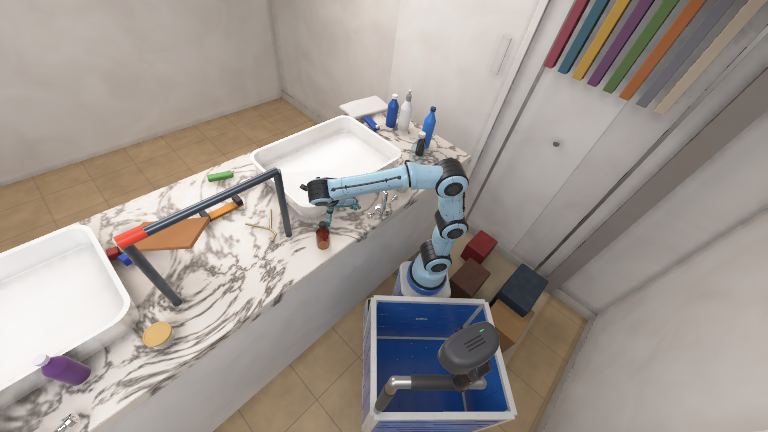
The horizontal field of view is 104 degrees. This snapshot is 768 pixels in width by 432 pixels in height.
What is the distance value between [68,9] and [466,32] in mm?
2702

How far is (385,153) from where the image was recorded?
64.76 inches

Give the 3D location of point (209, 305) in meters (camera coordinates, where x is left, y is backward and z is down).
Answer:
(0.596, -1.030, 0.306)

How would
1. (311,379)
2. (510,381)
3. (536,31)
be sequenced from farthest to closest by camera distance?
(510,381), (311,379), (536,31)

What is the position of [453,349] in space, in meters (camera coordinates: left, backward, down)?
(-0.154, -0.668, 0.296)

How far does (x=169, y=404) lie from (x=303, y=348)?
2.465 feet

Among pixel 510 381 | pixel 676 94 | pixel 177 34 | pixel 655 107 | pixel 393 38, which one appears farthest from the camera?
pixel 177 34

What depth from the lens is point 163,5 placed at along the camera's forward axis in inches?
95.23

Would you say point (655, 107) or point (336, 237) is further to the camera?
point (655, 107)

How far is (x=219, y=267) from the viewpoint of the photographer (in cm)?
112.6

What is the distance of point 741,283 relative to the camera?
1.121m

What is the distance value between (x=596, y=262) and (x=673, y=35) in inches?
51.55

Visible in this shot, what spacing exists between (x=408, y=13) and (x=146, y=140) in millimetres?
2677

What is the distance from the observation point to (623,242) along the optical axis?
1.792m

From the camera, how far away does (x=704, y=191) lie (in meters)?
1.425

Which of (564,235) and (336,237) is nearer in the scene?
(336,237)

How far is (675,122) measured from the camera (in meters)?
1.325

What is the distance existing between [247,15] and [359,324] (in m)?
3.027

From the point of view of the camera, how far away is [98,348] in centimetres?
89.3

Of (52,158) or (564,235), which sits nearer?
(564,235)

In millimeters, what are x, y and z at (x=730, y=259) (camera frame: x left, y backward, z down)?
(-1469, -1277, 184)

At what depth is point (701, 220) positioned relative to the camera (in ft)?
4.876

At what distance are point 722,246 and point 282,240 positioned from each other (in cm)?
199.2
